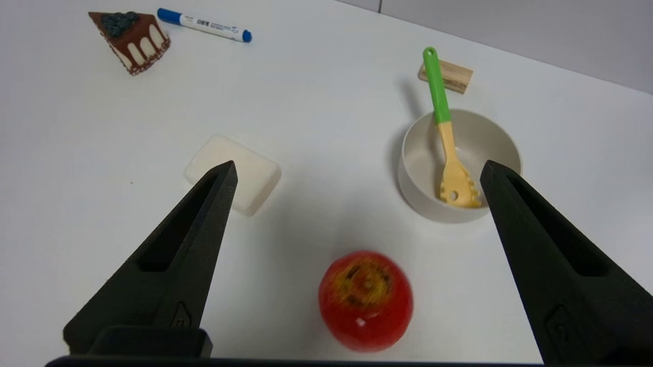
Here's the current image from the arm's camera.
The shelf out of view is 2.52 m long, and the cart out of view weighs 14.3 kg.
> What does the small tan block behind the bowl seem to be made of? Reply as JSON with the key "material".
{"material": "wood"}
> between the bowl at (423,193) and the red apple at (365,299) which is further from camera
bowl
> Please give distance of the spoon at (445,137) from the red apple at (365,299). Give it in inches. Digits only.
7.7
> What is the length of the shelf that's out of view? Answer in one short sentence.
The shelf is 2.52 m long.
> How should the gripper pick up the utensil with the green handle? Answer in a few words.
Grasp the handle and lift upward
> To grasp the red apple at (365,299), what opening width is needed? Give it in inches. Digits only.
2.8
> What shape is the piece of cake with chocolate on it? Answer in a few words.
A triangular wedge
